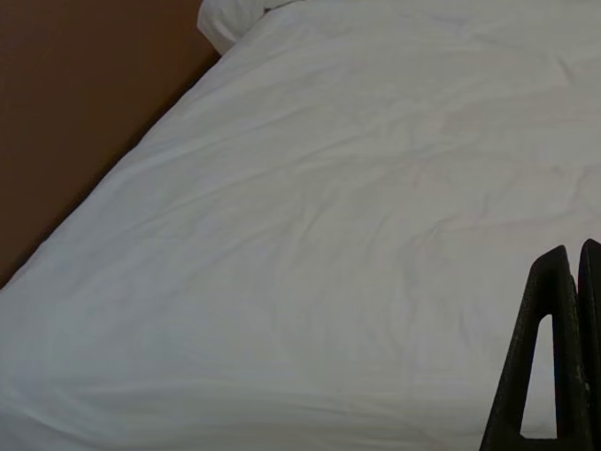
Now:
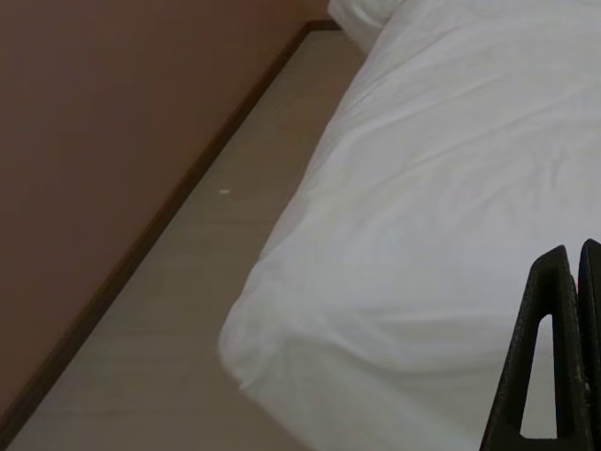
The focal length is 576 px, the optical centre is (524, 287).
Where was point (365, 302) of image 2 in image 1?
[63, 373]
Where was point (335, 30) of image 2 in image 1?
hidden
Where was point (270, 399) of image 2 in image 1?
out of view
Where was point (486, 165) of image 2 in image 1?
[249, 208]
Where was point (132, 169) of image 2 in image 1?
[9, 191]
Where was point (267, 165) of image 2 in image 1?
hidden
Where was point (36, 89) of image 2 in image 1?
out of view
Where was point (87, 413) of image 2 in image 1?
out of view
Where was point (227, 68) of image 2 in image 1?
[133, 81]
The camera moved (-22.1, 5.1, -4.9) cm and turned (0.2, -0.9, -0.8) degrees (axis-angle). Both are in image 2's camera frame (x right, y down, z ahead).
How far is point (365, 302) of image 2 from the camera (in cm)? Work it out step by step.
Same point in image 1: (63, 373)
Lens distortion: too large to triangulate
Estimated depth ~ 50.3 cm
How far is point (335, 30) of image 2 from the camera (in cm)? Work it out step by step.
Same point in image 1: hidden, so can't triangulate
Estimated depth ~ 250.2 cm
